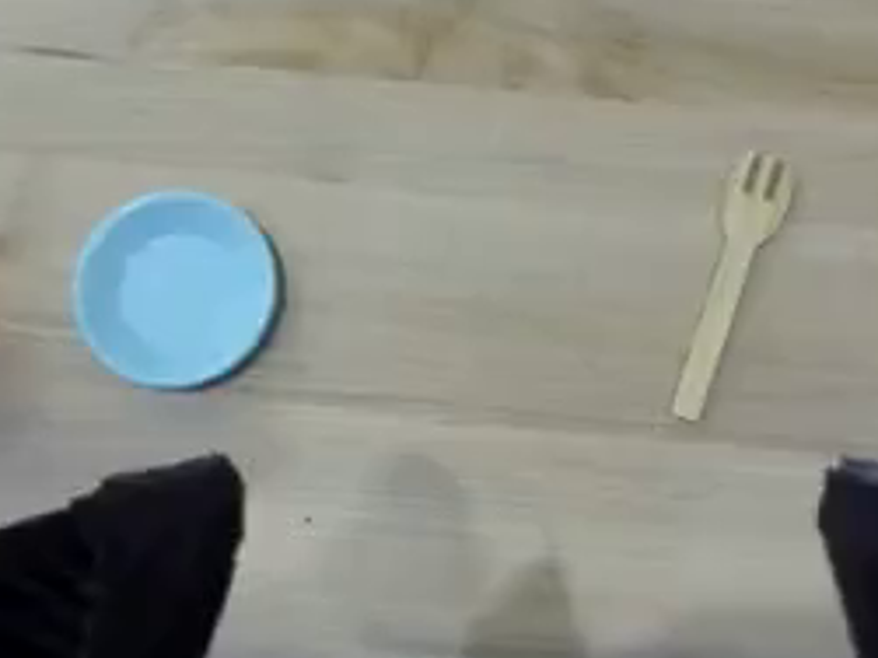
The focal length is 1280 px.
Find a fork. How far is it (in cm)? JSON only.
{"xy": [732, 281], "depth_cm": 49.4}
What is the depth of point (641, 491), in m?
0.485
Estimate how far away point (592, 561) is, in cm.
48.1
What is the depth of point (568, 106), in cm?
51.4
